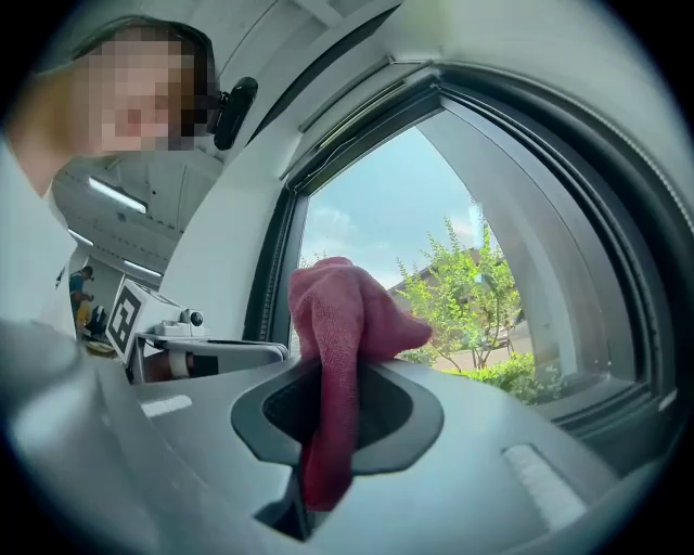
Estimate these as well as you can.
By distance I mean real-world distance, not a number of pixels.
[INFO] point-to-point distance point (290, 134)–point (373, 344): 48.8 in
[INFO] point (287, 132) observed depth: 32.2 in
[INFO] point (290, 134)/point (246, 307) farther from lens: Point (290, 134)
